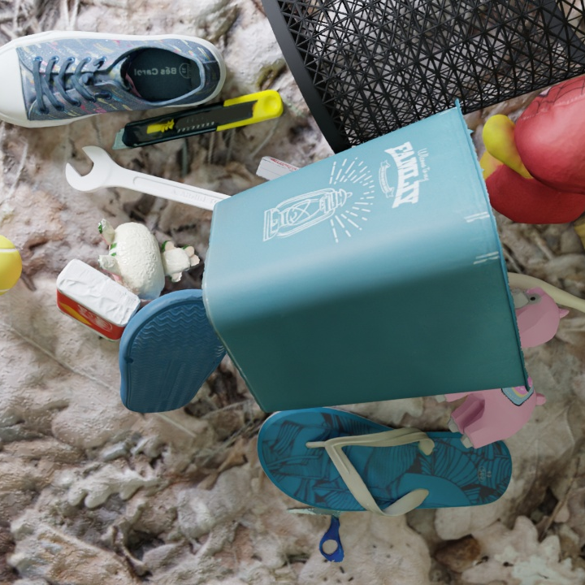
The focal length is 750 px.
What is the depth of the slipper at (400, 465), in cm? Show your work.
Opposite edges: (258, 459), (511, 459)
Real size across the view ≈ 28.0 cm
Size in pixels = 511 − 258 = 253 px
Distance from the camera = focal length × real size / size in pixels = 750 × 28.0 / 253 = 83.0 cm
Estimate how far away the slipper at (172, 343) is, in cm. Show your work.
Opposite edges: (174, 291), (174, 410)
Real size across the view ≈ 11.9 cm
Size in pixels = 410 − 291 = 119 px
Distance from the camera = focal length × real size / size in pixels = 750 × 11.9 / 119 = 75.0 cm
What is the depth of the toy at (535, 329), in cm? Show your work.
Opposite edges: (555, 302), (464, 445)
Real size across the view ≈ 16.9 cm
Size in pixels = √((555 − 464)² + (445 − 302)²) = 169 px
Distance from the camera = focal length × real size / size in pixels = 750 × 16.9 / 169 = 75.0 cm
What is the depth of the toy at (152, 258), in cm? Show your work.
Opposite edges: (100, 221), (197, 265)
Real size across the view ≈ 10.7 cm
Size in pixels = √((197 − 100)² + (265 − 221)²) = 107 px
Distance from the camera = focal length × real size / size in pixels = 750 × 10.7 / 107 = 75.0 cm
